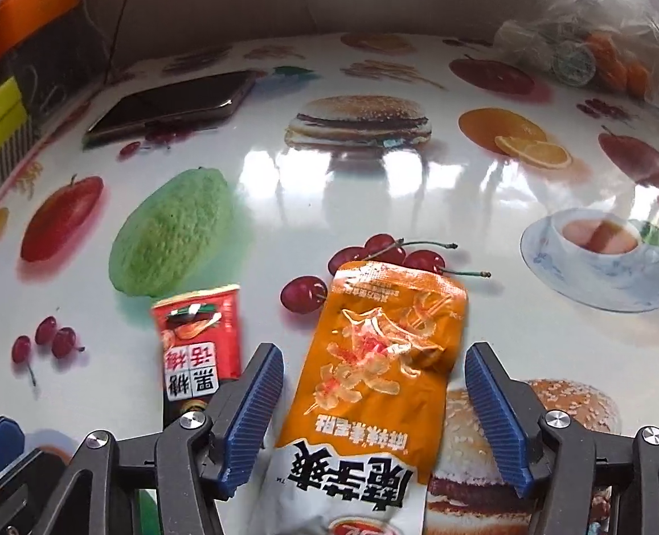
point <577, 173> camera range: 0.172 metres
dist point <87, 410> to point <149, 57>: 0.478 metres
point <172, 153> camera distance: 0.219 metres
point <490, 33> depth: 0.330 metres
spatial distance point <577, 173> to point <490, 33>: 0.285 metres
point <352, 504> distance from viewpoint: 0.084 metres
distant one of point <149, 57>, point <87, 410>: point <149, 57>
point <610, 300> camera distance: 0.121 metres
